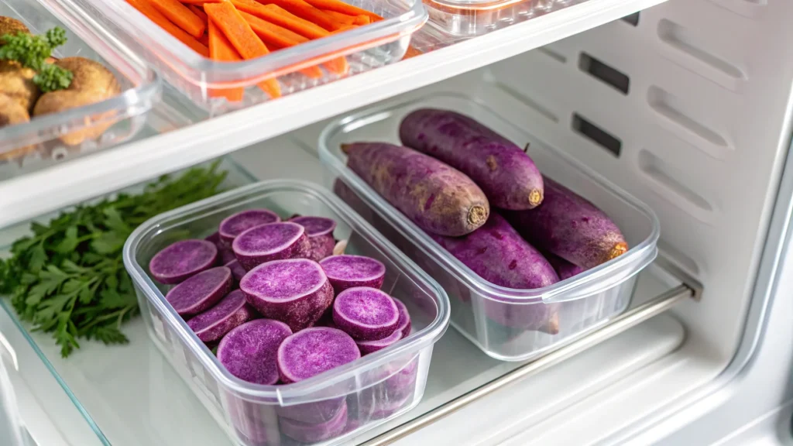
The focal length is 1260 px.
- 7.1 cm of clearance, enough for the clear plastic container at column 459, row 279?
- no
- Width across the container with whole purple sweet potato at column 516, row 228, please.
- About 14.5 cm, judging by the image.
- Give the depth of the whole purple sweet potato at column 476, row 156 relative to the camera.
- Roughly 93.0 cm from the viewpoint.
